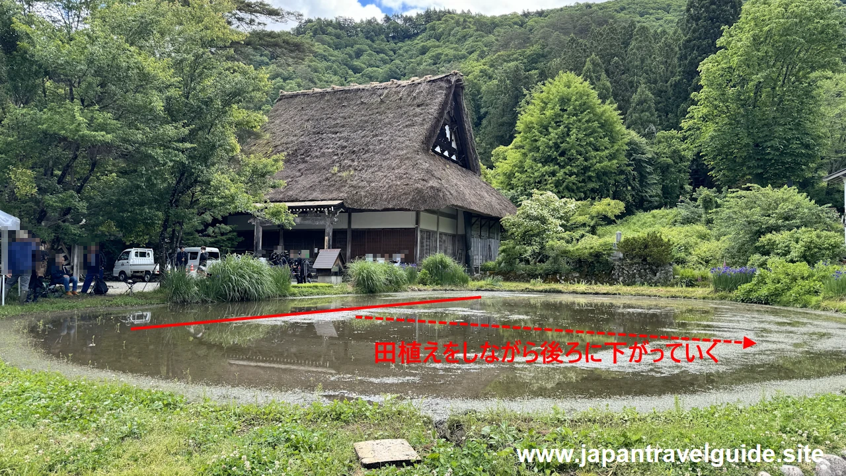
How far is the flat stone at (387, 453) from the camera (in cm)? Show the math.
Endpoints: (357, 456), (414, 450)
Physical span ≈ 30.6 cm
Span in pixels = √((414 − 357)² + (456 − 450)²) = 57 px
Focal length ≈ 540 px
Distance = focal length × physical span ÷ span in pixels = 540 × 30.6 ÷ 57 = 289.9 cm
